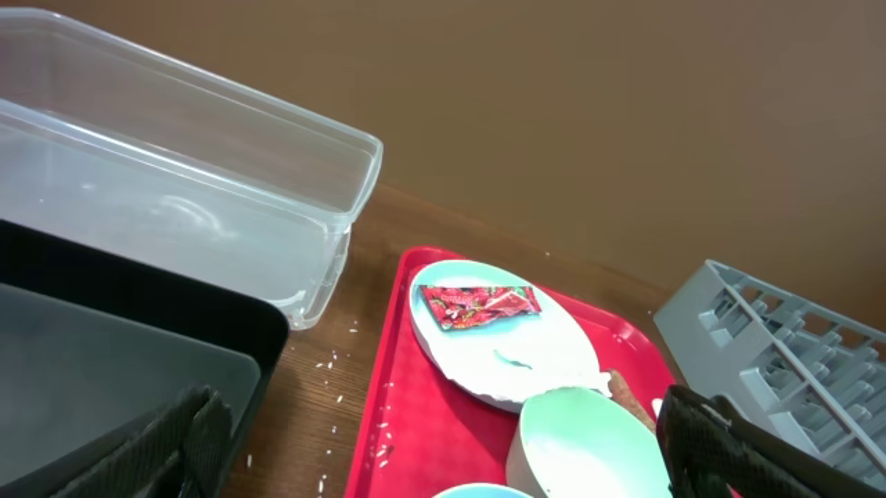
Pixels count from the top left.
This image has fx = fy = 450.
Is the black tray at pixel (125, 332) less than 10 cm from where the fingers end? (yes/no) Answer: No
